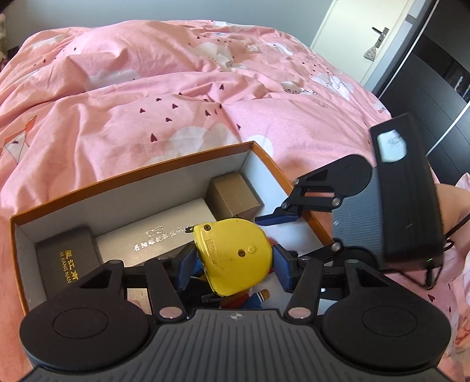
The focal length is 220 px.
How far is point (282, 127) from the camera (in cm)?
32.9
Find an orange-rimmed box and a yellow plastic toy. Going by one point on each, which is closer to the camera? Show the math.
Orange-rimmed box: pixel (132, 173), depth ~ 17.5 cm
Yellow plastic toy: pixel (235, 253), depth ~ 13.1 cm
Compare the depths: 13.1 < 17.5
Closer to the camera: yellow plastic toy
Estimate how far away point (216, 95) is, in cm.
40.7
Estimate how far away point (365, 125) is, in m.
0.570
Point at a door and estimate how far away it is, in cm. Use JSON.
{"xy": [367, 38], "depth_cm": 125.2}
